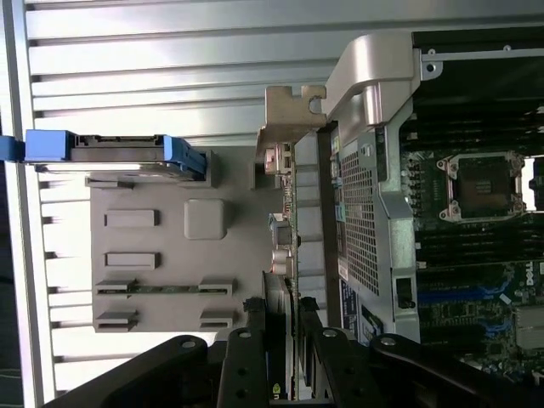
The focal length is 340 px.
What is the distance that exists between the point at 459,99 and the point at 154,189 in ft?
1.094

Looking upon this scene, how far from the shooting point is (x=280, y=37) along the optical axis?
1.228 feet

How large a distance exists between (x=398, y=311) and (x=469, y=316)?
0.213 m

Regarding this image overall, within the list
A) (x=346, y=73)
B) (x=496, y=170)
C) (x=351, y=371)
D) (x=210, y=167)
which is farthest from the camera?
(x=496, y=170)

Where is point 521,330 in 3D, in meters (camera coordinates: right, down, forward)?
(0.276, 0.134, 0.364)

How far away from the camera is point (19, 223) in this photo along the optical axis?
1.223 ft

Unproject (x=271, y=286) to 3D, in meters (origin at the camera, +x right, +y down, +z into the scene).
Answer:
(0.000, 0.034, 0.148)

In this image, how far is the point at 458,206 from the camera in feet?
1.187

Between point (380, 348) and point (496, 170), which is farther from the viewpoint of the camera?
point (496, 170)

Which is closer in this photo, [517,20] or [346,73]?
[346,73]

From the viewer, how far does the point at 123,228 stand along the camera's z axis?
0.368 meters

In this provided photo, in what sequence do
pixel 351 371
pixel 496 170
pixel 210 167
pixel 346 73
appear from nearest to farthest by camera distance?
pixel 351 371 → pixel 346 73 → pixel 210 167 → pixel 496 170

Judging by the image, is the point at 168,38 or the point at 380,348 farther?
the point at 168,38

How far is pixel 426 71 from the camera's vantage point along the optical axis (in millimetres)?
214

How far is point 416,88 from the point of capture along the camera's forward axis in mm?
214

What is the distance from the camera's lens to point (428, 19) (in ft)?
1.237

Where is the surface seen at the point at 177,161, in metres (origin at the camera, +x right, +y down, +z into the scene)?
(-0.063, -0.031, 0.223)

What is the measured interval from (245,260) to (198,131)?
154 millimetres

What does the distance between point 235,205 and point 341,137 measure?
0.135 m

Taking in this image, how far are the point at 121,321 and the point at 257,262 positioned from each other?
0.155m

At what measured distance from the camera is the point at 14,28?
374 millimetres

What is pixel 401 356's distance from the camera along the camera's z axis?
9.5 centimetres

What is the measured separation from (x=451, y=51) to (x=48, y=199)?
414mm
